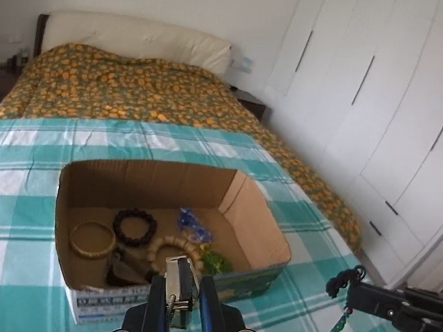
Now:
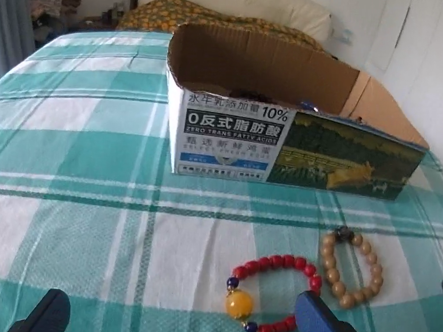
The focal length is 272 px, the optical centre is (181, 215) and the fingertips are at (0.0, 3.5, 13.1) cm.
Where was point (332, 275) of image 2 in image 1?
out of view
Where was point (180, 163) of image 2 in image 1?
[79, 319]
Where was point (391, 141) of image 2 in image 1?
[247, 275]
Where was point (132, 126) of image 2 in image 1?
[37, 276]
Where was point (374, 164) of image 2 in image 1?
[235, 287]
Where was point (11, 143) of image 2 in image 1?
out of view
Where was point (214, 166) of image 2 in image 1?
[104, 317]
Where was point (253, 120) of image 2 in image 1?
[125, 296]
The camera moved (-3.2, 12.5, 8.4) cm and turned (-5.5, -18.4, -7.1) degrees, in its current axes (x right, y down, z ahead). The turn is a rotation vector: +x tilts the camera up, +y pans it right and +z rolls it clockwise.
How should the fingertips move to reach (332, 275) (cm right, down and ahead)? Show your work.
Match in image 1: out of view, so can't triangulate
Estimated depth ≈ 17.6 cm
Right of the camera ≈ 11.3 cm
Down from the camera ≈ 4.5 cm
Offset = (right, down, depth) - fingertips = (11.3, 4.5, 17.6) - (0.0, 3.5, 13.1) = (11.3, 1.0, 4.5) cm
Would closing now pinch that exact spot? no
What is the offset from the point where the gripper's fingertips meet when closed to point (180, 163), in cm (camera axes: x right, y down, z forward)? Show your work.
Match in image 1: (79, 319)
Lens distortion: too large to triangulate
Estimated depth ≈ 22.8 cm
Right of the camera = (x - centre x) × depth / focal length = (180 - 181) × 22.8 / 272 = -0.1 cm
Down from the camera = (y - centre y) × depth / focal length = (163 - 215) × 22.8 / 272 = -4.4 cm
Offset = (right, down, depth) - fingertips = (-0.1, -4.4, 22.8) - (0.0, 3.5, 13.1) = (-0.1, -7.9, 9.7) cm
Would closing now pinch that exact spot? no
